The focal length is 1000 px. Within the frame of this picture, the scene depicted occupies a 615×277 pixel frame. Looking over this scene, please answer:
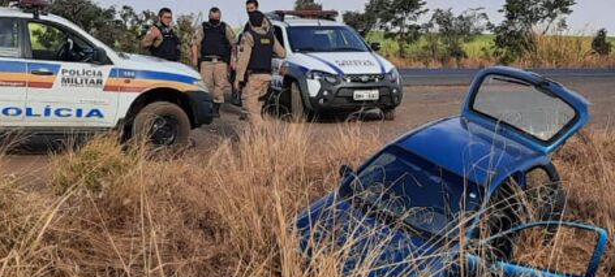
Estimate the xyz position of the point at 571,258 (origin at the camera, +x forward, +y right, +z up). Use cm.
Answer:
(685, 183, -83)

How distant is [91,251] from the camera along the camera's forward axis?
6.85 meters

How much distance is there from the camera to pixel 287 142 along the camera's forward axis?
8.94 m

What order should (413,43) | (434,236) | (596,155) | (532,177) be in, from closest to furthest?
(434,236) → (532,177) → (596,155) → (413,43)

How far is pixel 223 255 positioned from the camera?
6804 mm

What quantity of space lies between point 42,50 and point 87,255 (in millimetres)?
5901

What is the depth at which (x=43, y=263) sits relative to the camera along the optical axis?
20.2ft

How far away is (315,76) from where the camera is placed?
50.2 ft

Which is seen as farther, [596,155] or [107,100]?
[107,100]

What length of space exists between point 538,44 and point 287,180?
22314 mm

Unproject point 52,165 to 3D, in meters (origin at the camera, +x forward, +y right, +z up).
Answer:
(9.05, -2.29, -0.25)

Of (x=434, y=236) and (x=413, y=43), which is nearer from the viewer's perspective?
(x=434, y=236)

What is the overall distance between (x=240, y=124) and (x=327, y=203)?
28.6ft

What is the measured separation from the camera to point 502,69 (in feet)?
27.5

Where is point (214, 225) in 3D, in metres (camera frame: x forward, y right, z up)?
(7.44, -0.69, -0.65)

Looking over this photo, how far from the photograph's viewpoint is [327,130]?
14.5m

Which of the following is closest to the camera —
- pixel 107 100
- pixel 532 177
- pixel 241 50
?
pixel 532 177

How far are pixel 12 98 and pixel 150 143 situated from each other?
1.63m

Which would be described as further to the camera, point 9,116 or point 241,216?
point 9,116

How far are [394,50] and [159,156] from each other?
22.8 metres

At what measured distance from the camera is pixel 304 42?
16.6 metres

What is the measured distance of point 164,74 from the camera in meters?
11.9

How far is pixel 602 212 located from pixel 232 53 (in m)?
10.2
